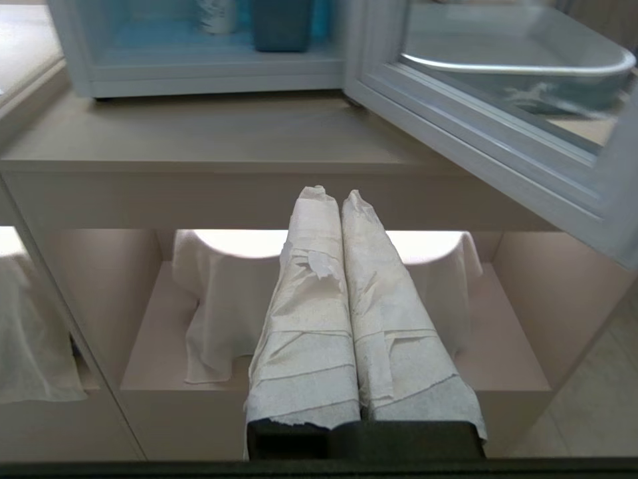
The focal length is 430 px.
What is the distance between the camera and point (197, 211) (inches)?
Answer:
It's about 20.1 in away.
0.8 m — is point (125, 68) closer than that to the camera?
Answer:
yes
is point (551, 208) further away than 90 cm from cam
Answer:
no
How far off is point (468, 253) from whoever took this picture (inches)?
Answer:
That's 32.4 in.
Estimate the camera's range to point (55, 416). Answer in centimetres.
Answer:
Point (55, 416) sits about 83.0 cm away.
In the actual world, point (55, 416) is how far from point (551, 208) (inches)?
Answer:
I get 36.7 in.
